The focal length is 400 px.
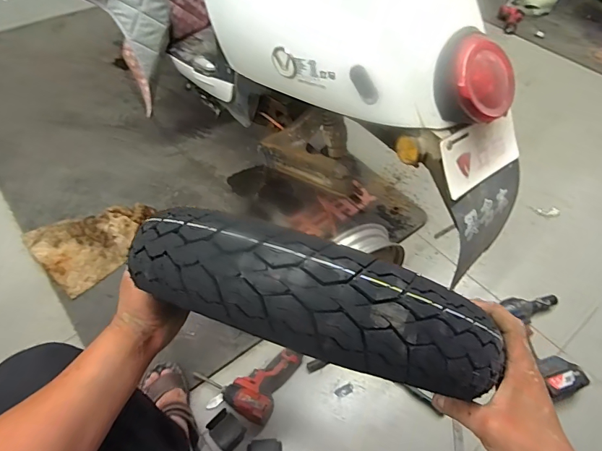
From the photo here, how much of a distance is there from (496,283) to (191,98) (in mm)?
1286

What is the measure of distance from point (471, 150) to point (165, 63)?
1.279 metres

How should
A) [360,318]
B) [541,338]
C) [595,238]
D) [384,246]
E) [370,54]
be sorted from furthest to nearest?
1. [595,238]
2. [541,338]
3. [384,246]
4. [370,54]
5. [360,318]

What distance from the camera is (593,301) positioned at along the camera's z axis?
114.4cm

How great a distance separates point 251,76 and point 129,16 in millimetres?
458

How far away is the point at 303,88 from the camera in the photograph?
31.57 inches

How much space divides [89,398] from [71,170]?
1.239 m

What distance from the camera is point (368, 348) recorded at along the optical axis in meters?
0.262

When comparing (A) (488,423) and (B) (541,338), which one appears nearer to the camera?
(A) (488,423)

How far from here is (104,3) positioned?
116.1 centimetres

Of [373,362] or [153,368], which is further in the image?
[153,368]

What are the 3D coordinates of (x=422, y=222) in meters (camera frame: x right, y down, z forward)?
(0.393, -0.006, 1.298)

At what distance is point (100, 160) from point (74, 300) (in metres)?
0.571

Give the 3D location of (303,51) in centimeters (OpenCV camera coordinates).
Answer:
(0.6, -31.5, 76.3)

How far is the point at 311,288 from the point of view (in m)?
0.260

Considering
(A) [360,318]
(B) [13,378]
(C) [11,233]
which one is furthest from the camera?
(C) [11,233]

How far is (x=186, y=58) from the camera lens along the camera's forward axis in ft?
3.992

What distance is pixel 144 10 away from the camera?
1.182 meters

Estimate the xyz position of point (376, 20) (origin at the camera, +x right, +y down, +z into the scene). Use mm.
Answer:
(128, -344, 706)

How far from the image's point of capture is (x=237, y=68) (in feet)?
3.337

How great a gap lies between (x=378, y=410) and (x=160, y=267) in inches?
31.16

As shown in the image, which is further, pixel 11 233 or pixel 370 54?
pixel 11 233

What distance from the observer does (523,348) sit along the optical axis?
13.56 inches
